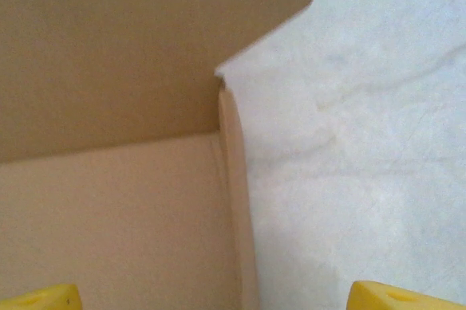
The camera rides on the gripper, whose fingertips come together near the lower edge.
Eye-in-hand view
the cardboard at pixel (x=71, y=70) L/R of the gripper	left
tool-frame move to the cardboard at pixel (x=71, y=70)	0.067 m left, 0.054 m up, 0.087 m forward
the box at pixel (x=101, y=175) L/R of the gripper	left
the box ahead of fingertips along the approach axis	0.123 m
